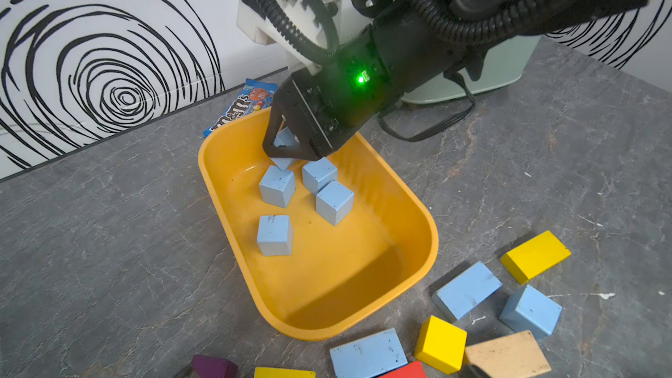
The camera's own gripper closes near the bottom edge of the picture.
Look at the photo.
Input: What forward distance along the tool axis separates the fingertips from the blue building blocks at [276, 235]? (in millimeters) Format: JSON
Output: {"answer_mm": 174}
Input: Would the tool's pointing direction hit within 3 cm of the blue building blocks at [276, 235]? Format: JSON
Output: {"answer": false}
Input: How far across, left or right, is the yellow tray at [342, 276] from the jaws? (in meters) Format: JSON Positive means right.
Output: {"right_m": 0.014}
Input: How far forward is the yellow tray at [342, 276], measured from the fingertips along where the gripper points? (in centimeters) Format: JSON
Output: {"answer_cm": 16.3}
